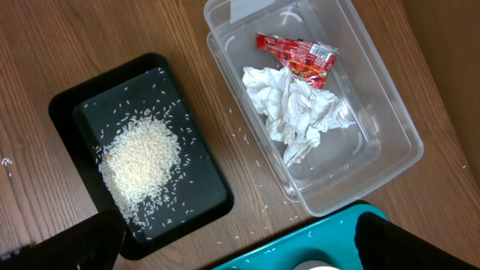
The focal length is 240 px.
Query: The black tray at (82, 107) never gets reached by a sideways scan starting at the image centre if the scan goes which way, right or left?
Result: right
Query: Should someone push the red shiny snack wrapper leftward, as the camera sees it, to bring it within the gripper's reach?
Result: yes
Query: If the gripper's shell got scuffed by the red shiny snack wrapper, which side, right or left in the camera's view, would the scuff least likely be on?
Result: left
